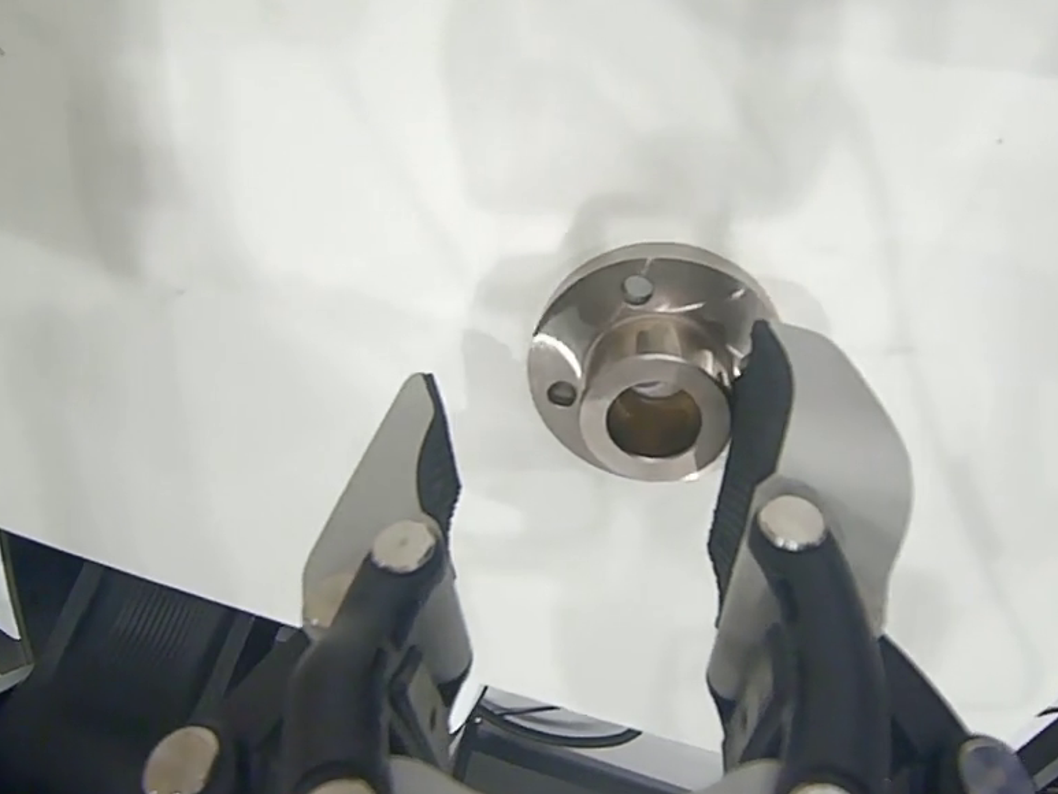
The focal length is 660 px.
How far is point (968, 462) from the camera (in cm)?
15.1
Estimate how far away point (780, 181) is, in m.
0.123
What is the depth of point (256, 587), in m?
0.206
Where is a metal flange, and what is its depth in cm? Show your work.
Position in the image: (641, 375)
Endpoints: (599, 469), (687, 245)
Size in pixels = sqrt((687 - 599)^2 + (469 - 245)^2) = 241 px
Physical size: about 4.8 cm
Distance = focal length * physical size / size in pixels = 660 * 4.8 / 241 = 13.1 cm
